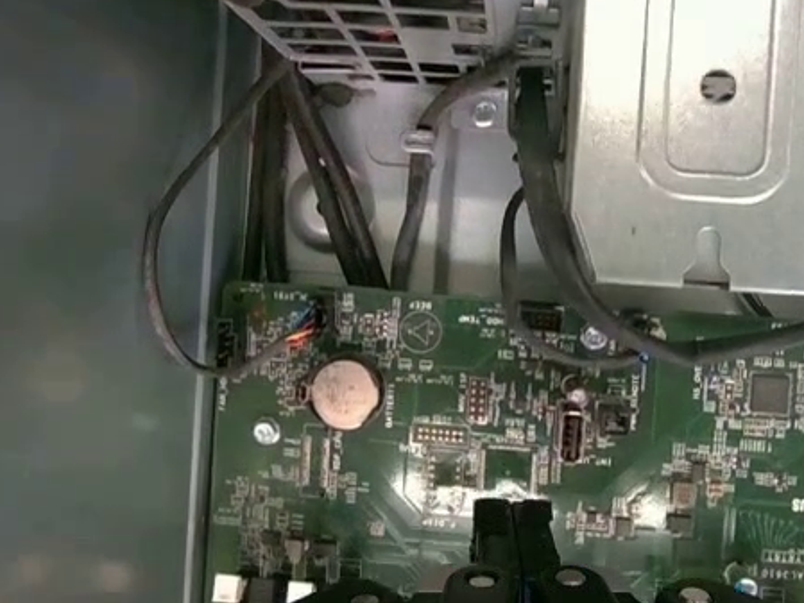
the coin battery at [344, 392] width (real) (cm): 2.1
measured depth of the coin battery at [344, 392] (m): 0.204
